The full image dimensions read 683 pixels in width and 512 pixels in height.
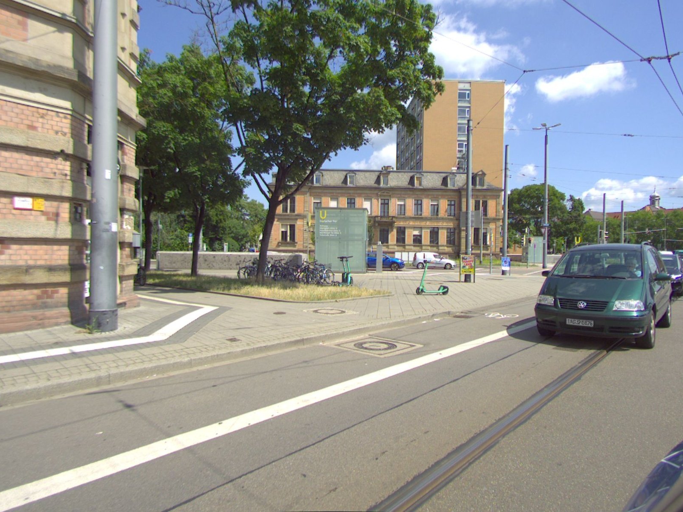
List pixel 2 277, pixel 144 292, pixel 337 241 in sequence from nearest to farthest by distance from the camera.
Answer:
pixel 2 277
pixel 144 292
pixel 337 241

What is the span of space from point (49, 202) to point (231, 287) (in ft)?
26.9

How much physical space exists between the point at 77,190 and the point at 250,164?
7.33m

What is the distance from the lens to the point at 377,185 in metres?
64.8

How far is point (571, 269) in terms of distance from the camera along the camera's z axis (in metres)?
9.23

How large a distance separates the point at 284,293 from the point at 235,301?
1.53 metres

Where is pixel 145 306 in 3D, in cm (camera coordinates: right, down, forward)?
(-425, 106, 916)

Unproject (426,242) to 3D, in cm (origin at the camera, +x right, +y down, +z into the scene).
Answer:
(1312, -208, 6547)

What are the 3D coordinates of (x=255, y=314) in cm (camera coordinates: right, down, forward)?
(-180, 117, 882)

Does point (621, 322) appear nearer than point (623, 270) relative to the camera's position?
Yes

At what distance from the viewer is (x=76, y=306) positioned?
7124 mm

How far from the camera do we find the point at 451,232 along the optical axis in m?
65.9

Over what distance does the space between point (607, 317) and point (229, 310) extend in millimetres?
7046

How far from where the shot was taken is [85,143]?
7.15 metres

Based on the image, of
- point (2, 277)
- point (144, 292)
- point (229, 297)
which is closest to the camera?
point (2, 277)

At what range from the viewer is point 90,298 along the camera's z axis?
656cm

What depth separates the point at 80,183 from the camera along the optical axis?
7.17 m

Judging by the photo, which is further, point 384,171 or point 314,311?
point 384,171

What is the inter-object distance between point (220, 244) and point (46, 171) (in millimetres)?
63464

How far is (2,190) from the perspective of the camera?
6242 mm

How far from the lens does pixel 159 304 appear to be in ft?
33.3

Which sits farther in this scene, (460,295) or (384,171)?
(384,171)

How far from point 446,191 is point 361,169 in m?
13.7
